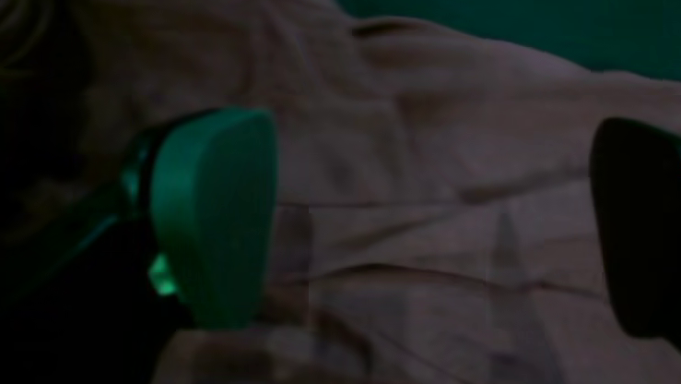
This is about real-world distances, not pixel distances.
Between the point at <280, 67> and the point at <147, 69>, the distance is 2.3 in.
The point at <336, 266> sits 8.8 in from the camera.
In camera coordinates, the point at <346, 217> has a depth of 8.8 in.
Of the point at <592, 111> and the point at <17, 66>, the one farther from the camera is the point at <17, 66>.
